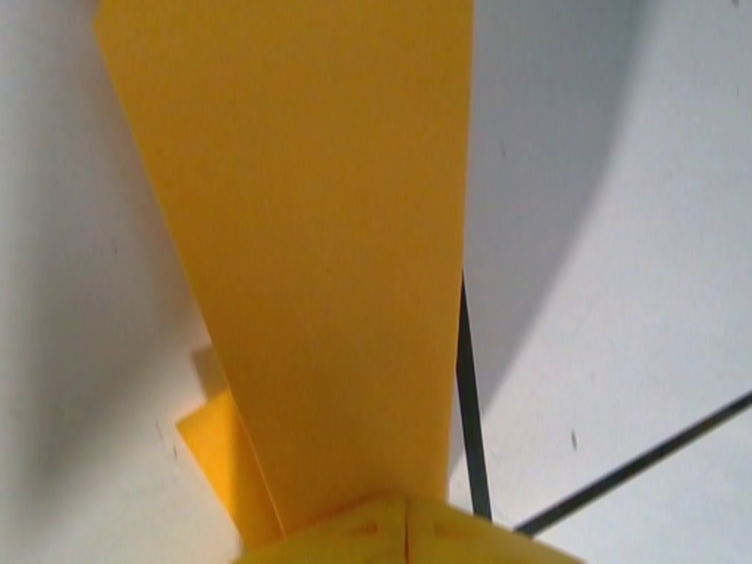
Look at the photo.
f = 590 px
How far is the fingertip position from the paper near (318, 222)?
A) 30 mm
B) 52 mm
B)
